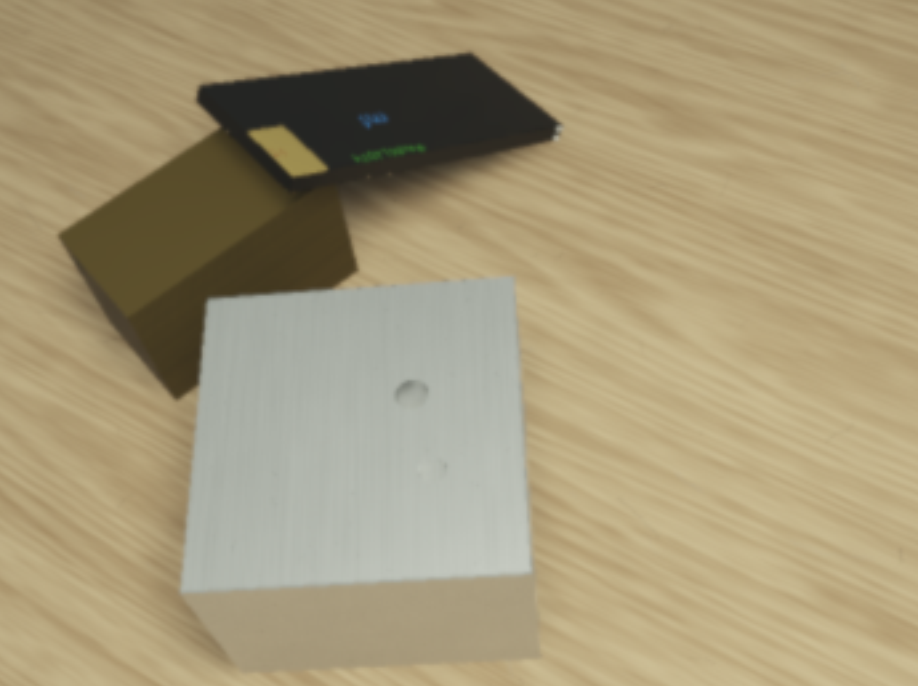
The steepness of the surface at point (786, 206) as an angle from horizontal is 0°.
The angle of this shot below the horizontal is 57°.
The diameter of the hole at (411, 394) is 1cm.
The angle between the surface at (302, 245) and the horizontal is 90°.
